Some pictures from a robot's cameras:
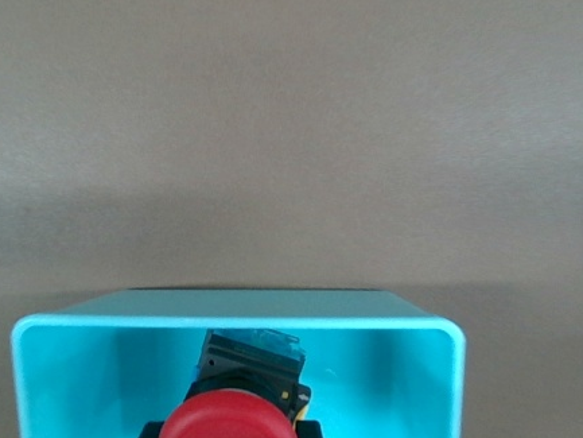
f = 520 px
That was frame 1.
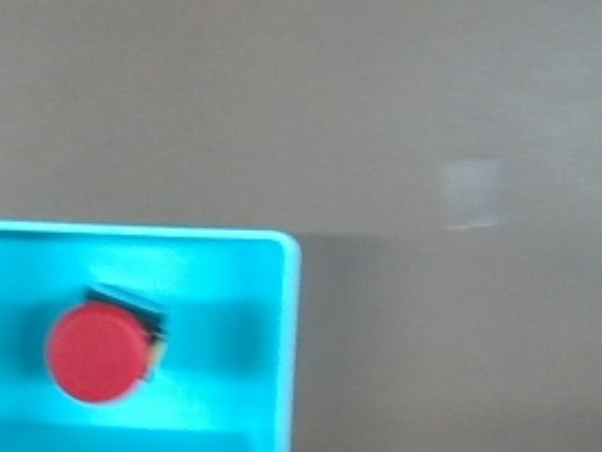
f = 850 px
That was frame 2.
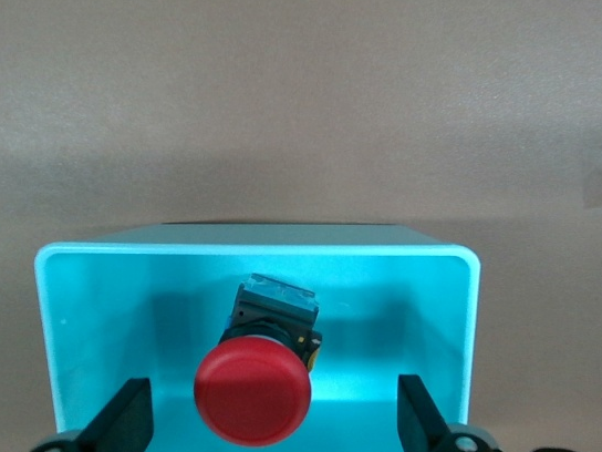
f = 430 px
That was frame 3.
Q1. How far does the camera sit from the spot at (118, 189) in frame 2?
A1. 37.7cm

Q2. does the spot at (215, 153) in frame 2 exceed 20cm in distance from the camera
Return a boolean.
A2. True

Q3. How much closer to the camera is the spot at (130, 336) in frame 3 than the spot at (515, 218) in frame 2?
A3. 20.3cm

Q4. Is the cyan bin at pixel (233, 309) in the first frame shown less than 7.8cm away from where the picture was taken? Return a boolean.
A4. False

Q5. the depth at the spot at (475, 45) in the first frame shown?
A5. 22.0cm

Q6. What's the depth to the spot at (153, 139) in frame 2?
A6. 37.8cm

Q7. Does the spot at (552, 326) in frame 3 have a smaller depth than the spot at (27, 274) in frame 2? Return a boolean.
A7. True

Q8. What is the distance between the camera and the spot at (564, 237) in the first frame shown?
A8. 22.7cm

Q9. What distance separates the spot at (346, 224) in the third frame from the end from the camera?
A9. 22.7cm

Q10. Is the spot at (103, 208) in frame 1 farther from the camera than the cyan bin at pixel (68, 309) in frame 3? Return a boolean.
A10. True

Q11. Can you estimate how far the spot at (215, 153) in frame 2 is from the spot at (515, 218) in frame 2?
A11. 13.7cm

